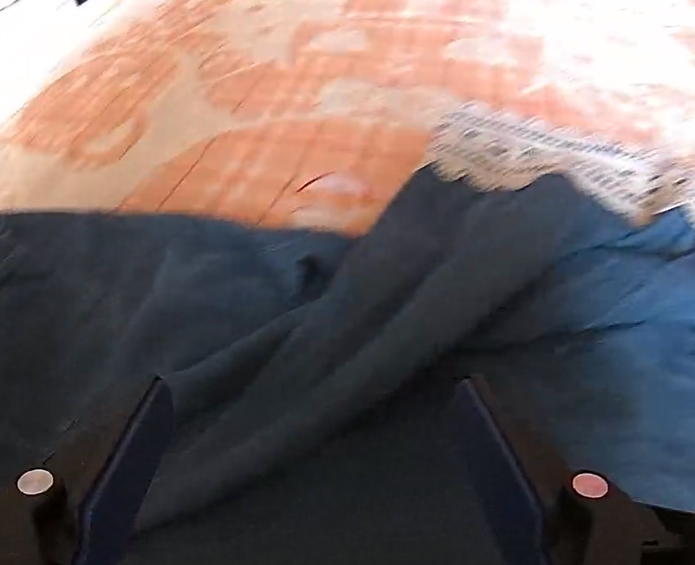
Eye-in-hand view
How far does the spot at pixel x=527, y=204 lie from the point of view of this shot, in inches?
I'd estimate 8.3 in.
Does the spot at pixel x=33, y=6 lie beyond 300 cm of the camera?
No.
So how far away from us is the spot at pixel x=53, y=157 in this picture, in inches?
It's roughly 14.8 in from the lens.
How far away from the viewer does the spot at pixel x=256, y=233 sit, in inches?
It's about 10.0 in away.
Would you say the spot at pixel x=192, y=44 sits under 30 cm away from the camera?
No.
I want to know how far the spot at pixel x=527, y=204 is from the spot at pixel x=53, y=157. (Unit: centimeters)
38.3 cm
